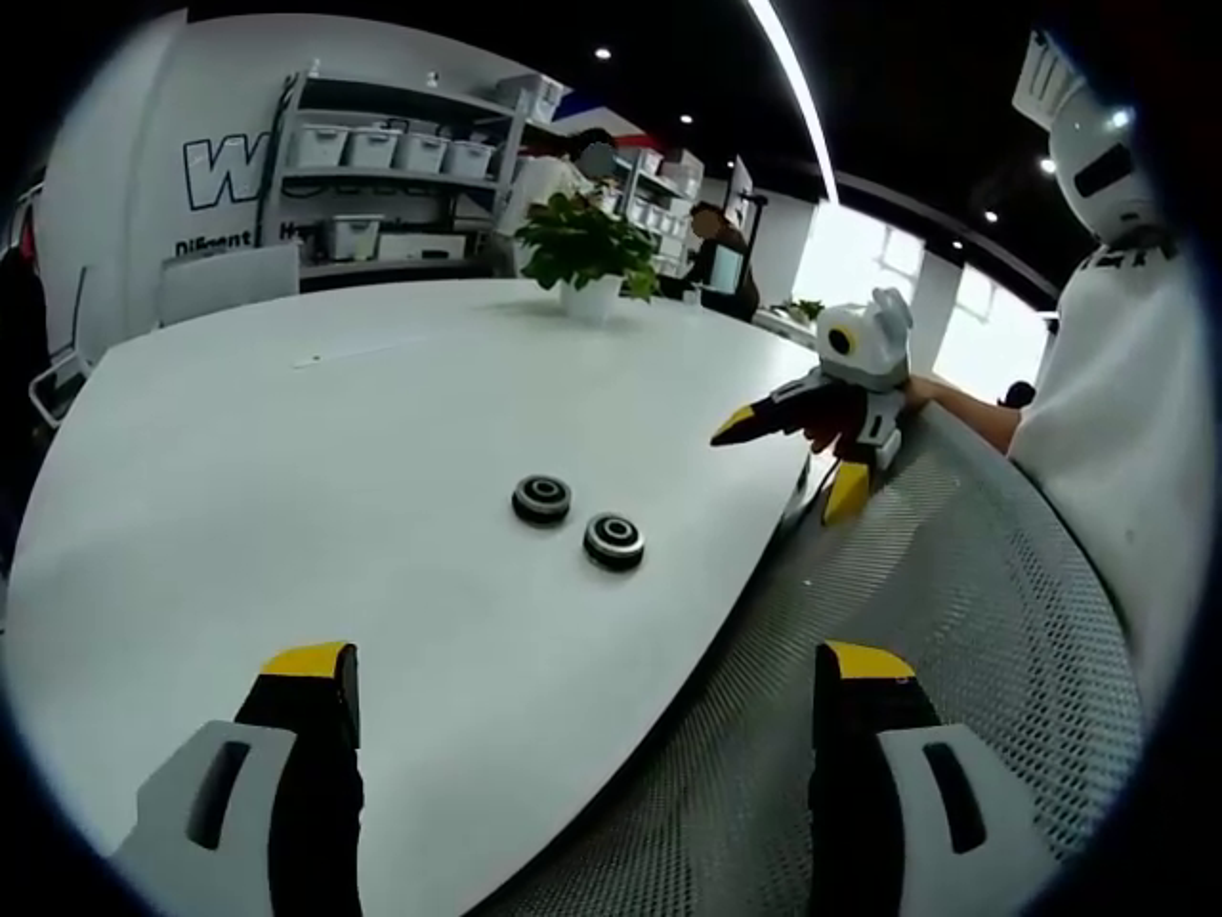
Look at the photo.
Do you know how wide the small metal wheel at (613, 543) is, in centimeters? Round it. about 4 centimeters
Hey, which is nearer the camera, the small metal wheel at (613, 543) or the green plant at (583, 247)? the small metal wheel
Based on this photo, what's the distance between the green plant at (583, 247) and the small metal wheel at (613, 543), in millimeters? about 774 millimeters
